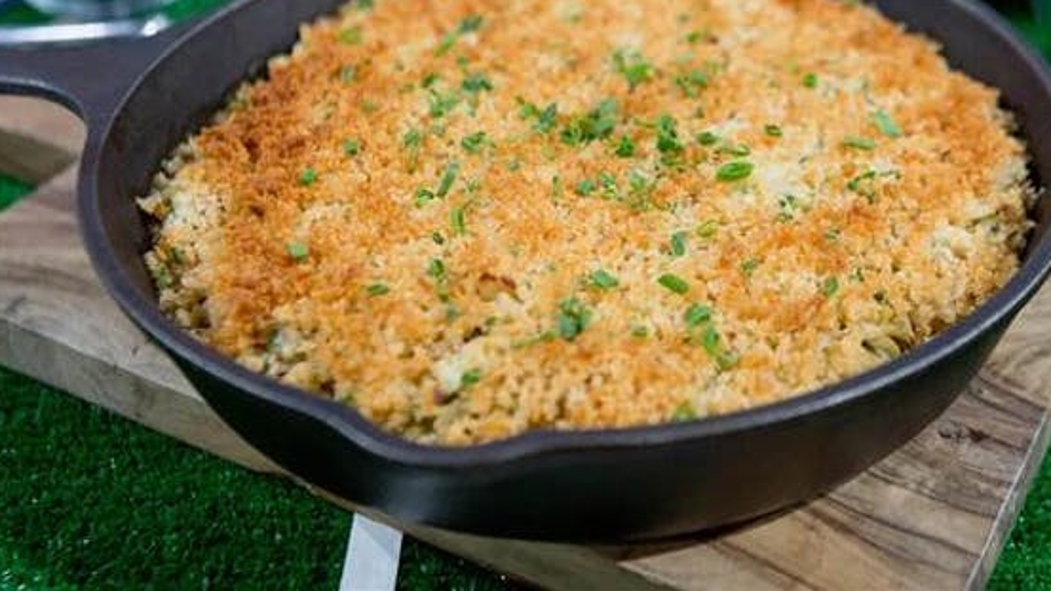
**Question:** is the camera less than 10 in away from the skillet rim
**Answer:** No.

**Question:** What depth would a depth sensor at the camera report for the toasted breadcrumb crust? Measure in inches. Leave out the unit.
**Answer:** 24.3

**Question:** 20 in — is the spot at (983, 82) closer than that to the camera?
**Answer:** No.

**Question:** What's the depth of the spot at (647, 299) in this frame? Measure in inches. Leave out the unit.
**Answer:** 22.9

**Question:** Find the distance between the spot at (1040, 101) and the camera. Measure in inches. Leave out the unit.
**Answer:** 25.3

